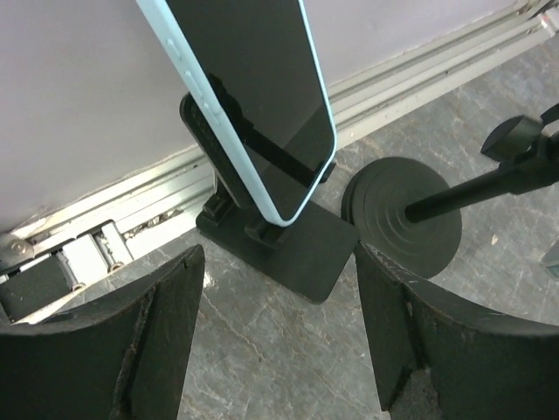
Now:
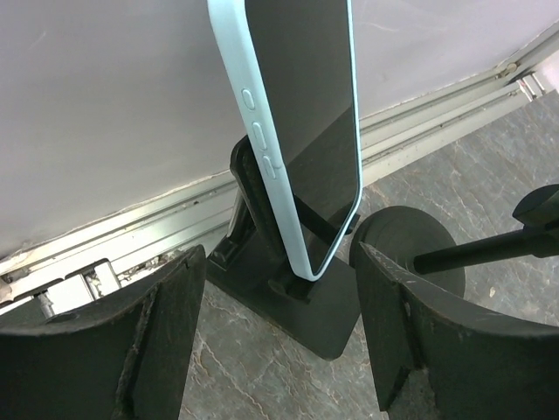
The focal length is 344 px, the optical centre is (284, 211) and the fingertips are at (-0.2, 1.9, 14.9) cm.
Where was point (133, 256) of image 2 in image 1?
[136, 216]
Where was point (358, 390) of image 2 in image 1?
[350, 333]
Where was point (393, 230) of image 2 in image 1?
[384, 180]
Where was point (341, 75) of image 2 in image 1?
[295, 31]
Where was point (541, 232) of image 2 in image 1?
[512, 167]
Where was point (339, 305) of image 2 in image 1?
[325, 253]
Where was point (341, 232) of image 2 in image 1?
[316, 180]
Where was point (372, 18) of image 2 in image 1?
out of view
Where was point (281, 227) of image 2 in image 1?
[240, 174]
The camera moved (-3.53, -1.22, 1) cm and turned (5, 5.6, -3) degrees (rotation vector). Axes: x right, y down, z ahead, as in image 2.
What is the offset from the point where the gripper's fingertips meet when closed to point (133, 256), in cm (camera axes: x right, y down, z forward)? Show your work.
In image 1: (136, 216)
Lens distortion: small
Corrected for the turn = (136, 216) rotated by (-5, -5.6, 3) degrees = (93, 238)
Parallax in x = 93 - 133 = -40 px
Pixels from centre = 93 - 284 = -191 px
Depth = (focal length * move right - pixels from centre * move ahead) / parallax = (344 * (-3.53) - (-191) * 1) / (-40) = (-1214.32 - (-191)) / (-40) = -1023.32 / (-40) = 25.6 cm
Right of the camera = (x - centre x) * depth / focal length = (133 - 284) * 25.6 / 344 = -11.2 cm
Down from the camera = (y - centre y) * depth / focal length = (256 - 211) * 25.6 / 344 = 3.3 cm
Offset = (right, down, depth) - fingertips = (-11.2, 3.3, 25.6) - (-0.2, 1.9, 14.9) = (-11.0, 1.4, 10.7) cm
Between the fingers? no
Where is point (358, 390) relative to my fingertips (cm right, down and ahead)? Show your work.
In image 1: (350, 333)
Lens distortion: small
Corrected for the turn = (350, 333) rotated by (-5, -5.6, 3) degrees = (310, 369)
Parallax in x = 310 - 358 = -48 px
Pixels from centre = 310 - 284 = 26 px
Depth = (focal length * move right - pixels from centre * move ahead) / parallax = (344 * (-3.53) - 26 * 1) / (-48) = (-1214.32 - 26) / (-48) = -1240.32 / (-48) = 25.8 cm
Right of the camera: about 5.6 cm
Down from the camera: about 13.6 cm
Offset = (right, down, depth) - fingertips = (5.6, 13.6, 25.8) - (-0.2, 1.9, 14.9) = (5.8, 11.7, 10.9) cm
Between the fingers? no
